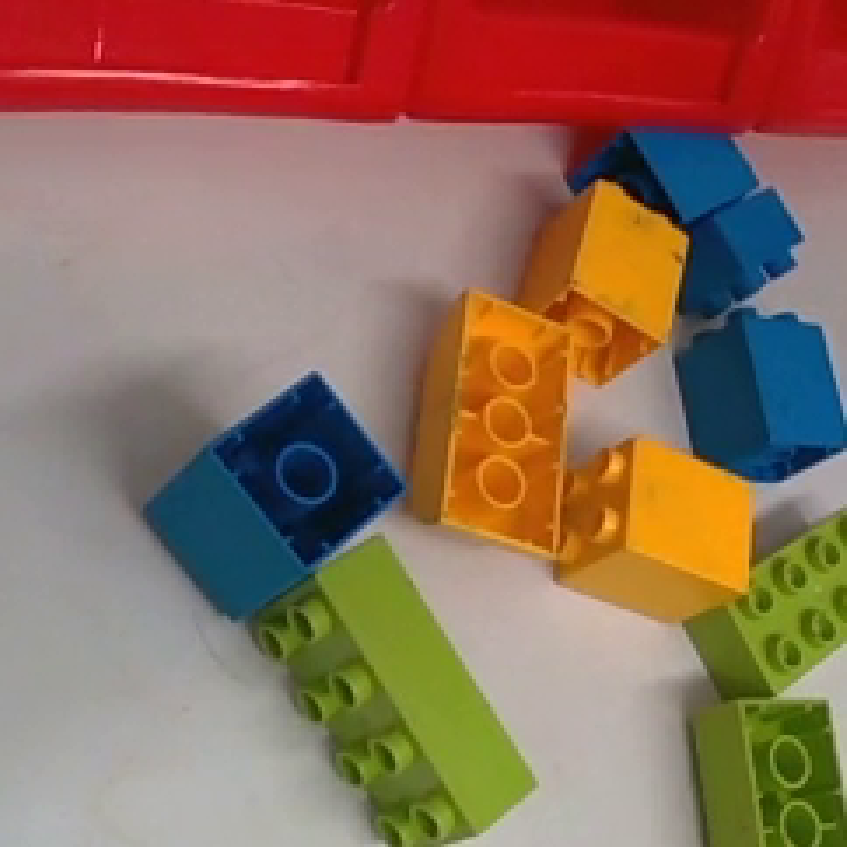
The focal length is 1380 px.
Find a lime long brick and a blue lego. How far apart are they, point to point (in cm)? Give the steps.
Lime long brick: at (358, 642), depth ~ 27.6 cm
Blue lego: at (288, 484), depth ~ 28.2 cm
Gap in the image plane ~ 3.5 cm
Depth gap = 28.2 - 27.6 = 0.6 cm
Total distance = sqrt(gap in the image plane**2 + depth gap**2) = sqrt(3.5**2 + 0.6**2) = 3.6 cm
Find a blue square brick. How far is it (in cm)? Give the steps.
Pixel: (764, 404)
Edge pixels: (739, 309), (780, 480)
Apparent span = sqrt((780 - 739)**2 + (480 - 309)**2) = 176 px
True span ~ 5.1 cm
Depth = focal length * true span / apparent span = 1380 * 5.1 / 176 = 40.0 cm
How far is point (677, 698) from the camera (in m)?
0.36
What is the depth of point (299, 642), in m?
0.29
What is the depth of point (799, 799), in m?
0.34
